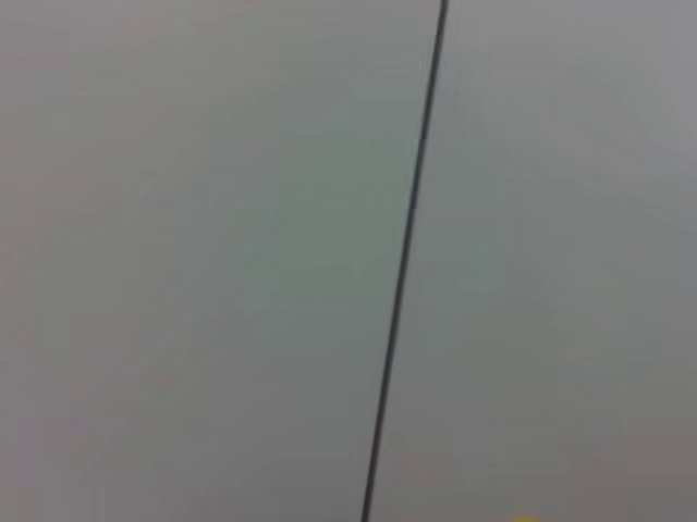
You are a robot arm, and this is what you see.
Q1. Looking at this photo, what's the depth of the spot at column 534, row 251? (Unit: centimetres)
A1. 34 cm

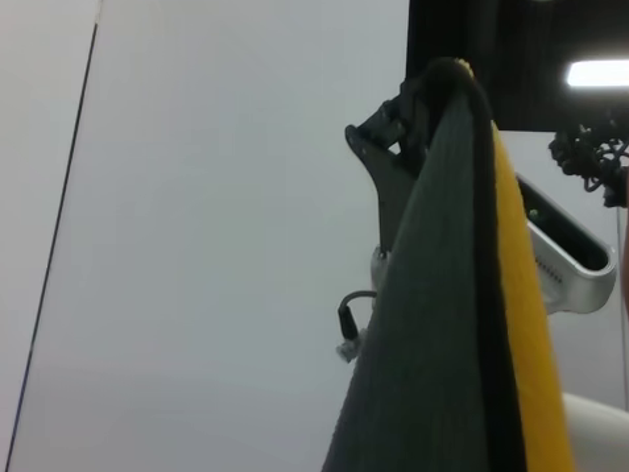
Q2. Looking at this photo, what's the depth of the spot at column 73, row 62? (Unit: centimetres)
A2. 94 cm

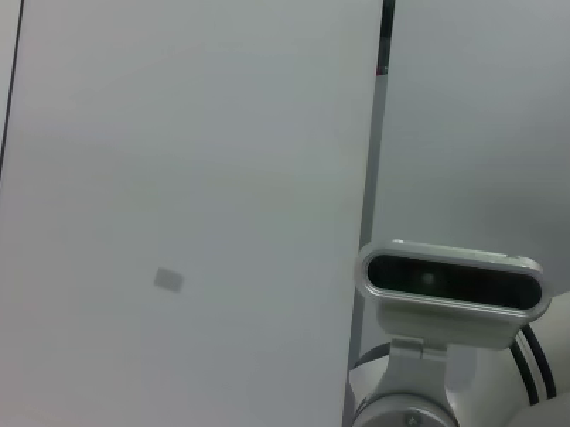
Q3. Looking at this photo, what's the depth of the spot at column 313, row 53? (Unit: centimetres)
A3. 94 cm

